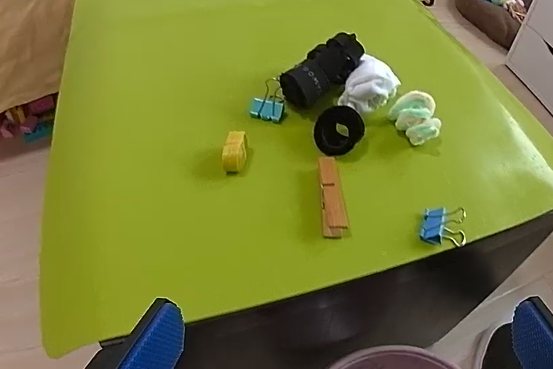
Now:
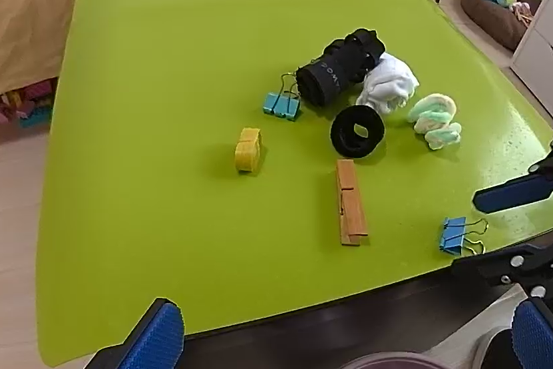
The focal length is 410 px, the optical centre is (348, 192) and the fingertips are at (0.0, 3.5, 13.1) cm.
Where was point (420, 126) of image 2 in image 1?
[401, 123]
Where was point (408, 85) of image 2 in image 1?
[387, 84]
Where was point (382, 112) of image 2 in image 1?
[362, 111]
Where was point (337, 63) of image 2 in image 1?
[318, 66]
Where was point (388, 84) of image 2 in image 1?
[367, 84]
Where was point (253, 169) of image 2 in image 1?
[240, 169]
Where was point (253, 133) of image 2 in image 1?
[238, 136]
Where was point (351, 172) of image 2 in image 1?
[332, 168]
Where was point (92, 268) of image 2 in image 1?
[91, 266]
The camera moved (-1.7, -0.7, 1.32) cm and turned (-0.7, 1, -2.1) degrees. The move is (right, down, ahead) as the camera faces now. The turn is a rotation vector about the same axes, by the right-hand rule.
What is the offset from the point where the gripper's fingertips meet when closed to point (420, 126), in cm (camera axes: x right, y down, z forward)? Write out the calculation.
Same point in image 1: (401, 123)
Lens distortion: small
With the camera's turn undone = (401, 123) rotated by (0.7, -1, 2.1) degrees = (396, 120)
Disparity in x = 396 − 420 = -24 px
Pixels from centre = 396 − 348 = 48 px
Depth = (focal length × move right − pixels from centre × move ahead) / disparity = (410 × (-1.7) − 48 × 1.32) / (-24) = (-697 − 63.36) / (-24) = -760.36 / (-24) = 31.7 cm
Right of the camera ≈ 5.7 cm
Down from the camera ≈ -5.2 cm
Offset = (right, down, depth) − fingertips = (5.7, -5.2, 31.7) − (0.0, 3.5, 13.1) = (5.7, -8.7, 18.6) cm
Between the fingers? no
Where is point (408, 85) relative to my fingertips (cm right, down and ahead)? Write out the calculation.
Same point in image 1: (387, 84)
Lens distortion: small
With the camera's turn undone = (387, 84) rotated by (0.7, -1, 2.1) degrees = (384, 80)
Disparity in x = 384 − 408 = -24 px
Pixels from centre = 384 − 348 = 36 px
Depth = (focal length × move right − pixels from centre × move ahead) / disparity = (410 × (-1.7) − 36 × 1.32) / (-24) = (-697 − 47.52) / (-24) = -744.52 / (-24) = 31.0 cm
Right of the camera ≈ 4.6 cm
Down from the camera ≈ -8.3 cm
Offset = (right, down, depth) − fingertips = (4.6, -8.3, 31.0) − (0.0, 3.5, 13.1) = (4.6, -11.8, 17.9) cm
Between the fingers? no
